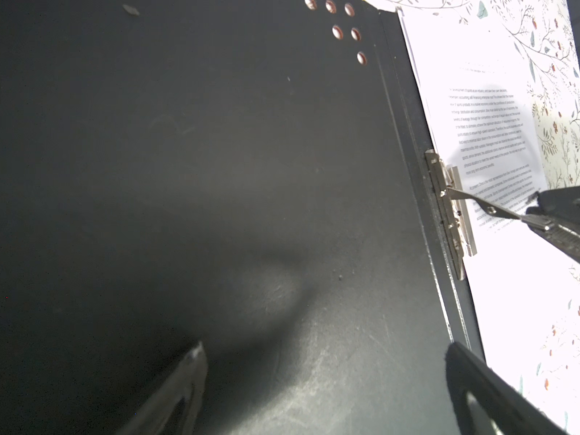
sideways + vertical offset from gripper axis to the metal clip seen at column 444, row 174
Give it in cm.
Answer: 9.5 centimeters right, 3.1 centimeters up
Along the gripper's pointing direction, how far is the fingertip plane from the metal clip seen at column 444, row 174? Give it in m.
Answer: 0.121 meters
